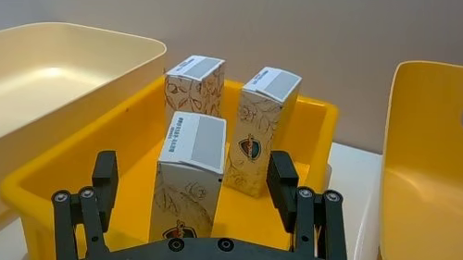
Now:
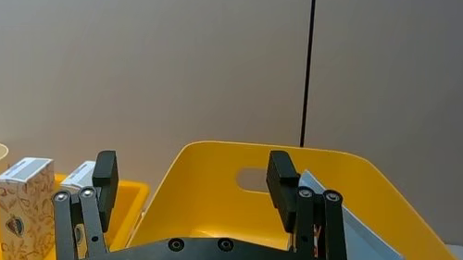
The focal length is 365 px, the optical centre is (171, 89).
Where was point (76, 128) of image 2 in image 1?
[244, 29]
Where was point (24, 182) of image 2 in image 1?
[199, 81]
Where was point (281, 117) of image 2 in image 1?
out of view
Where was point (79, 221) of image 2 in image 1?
on the gripper
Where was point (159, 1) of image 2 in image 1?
out of view
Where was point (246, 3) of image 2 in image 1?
out of view
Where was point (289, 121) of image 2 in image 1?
out of view
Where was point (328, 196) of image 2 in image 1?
on the gripper
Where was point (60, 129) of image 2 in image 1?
[225, 29]
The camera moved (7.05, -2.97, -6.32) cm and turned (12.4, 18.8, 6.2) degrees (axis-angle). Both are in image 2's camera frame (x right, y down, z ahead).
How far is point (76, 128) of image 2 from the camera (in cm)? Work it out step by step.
Match in image 1: (244, 29)
Lens distortion: small
With the camera's turn undone = (244, 29) rotated by (-12.4, -18.8, -6.2) degrees = (120, 108)
Shift in x = 120 - 76 = 44 px
Pixels from centre = 120 - 171 = -51 px
Depth = (focal length * move right - pixels from centre * move ahead) / shift = (365 * 7.05 - (-51) * (-6.32)) / 44 = (2573.25 - 322.32) / 44 = 2250.93 / 44 = 51.2 cm
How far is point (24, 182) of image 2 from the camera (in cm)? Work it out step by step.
Match in image 1: (199, 81)
Lens distortion: small
With the camera's turn undone = (199, 81) rotated by (-12.4, -18.8, -6.2) degrees = (80, 166)
Shift in x = 80 - 24 = 56 px
Pixels from centre = 80 - 171 = -91 px
Depth = (focal length * move right - pixels from centre * move ahead) / shift = (365 * 7.05 - (-91) * (-6.32)) / 56 = (2573.25 - 575.12) / 56 = 1998.13 / 56 = 35.7 cm
